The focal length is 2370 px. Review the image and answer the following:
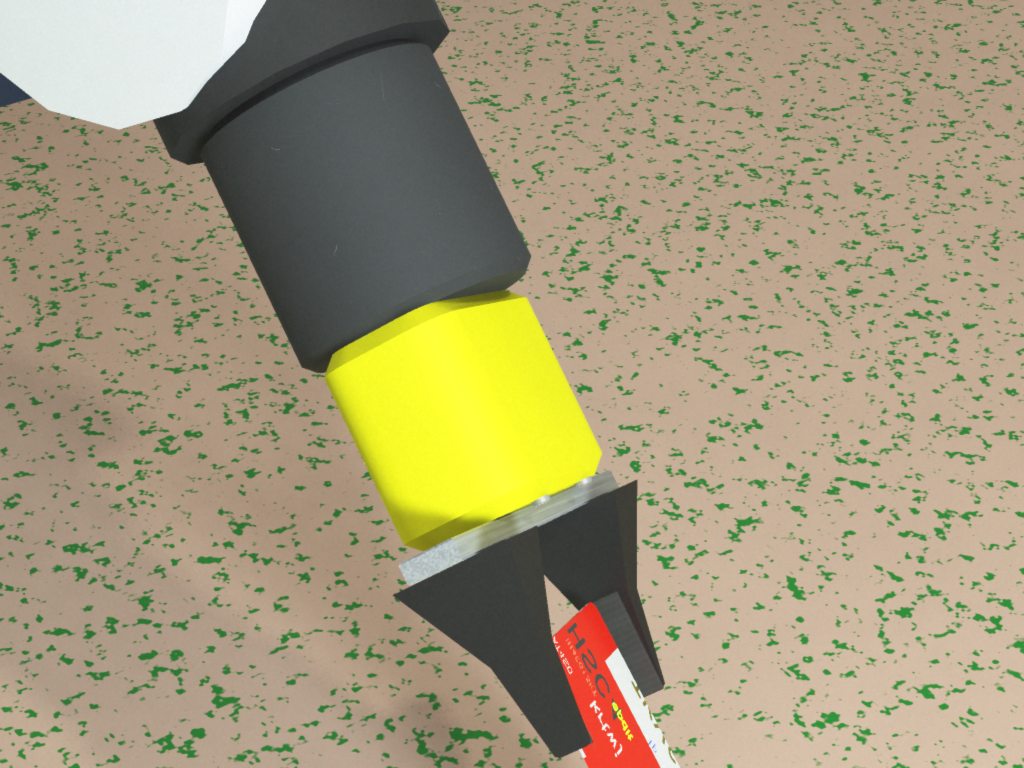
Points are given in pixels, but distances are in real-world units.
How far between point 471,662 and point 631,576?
16.9cm

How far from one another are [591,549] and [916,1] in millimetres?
702

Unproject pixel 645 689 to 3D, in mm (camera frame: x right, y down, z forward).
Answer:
(36, 83, 647)

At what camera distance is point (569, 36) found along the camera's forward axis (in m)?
1.240

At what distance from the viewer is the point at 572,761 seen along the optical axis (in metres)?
0.766

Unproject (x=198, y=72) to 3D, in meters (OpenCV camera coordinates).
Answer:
(-0.078, -0.078, 0.592)

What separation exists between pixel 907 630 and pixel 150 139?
49.2 centimetres

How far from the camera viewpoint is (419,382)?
0.589m

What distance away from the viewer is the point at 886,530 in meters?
0.871

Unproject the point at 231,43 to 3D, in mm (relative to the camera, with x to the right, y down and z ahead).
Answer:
(-69, -84, 587)

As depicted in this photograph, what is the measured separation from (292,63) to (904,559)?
14.17 inches

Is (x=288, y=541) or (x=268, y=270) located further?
(x=288, y=541)

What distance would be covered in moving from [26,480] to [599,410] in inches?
8.83

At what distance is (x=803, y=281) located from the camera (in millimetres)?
1024

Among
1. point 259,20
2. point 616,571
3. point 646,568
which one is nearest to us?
point 259,20

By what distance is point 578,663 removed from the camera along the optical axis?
2.016 ft

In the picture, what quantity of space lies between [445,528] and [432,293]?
59mm

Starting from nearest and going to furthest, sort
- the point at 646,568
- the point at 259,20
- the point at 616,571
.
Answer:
the point at 259,20
the point at 616,571
the point at 646,568

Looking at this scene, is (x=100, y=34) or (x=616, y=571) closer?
(x=100, y=34)

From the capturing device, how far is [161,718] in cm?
78.5

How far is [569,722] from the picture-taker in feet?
1.921

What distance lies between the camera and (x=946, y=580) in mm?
845

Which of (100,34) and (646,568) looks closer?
(100,34)
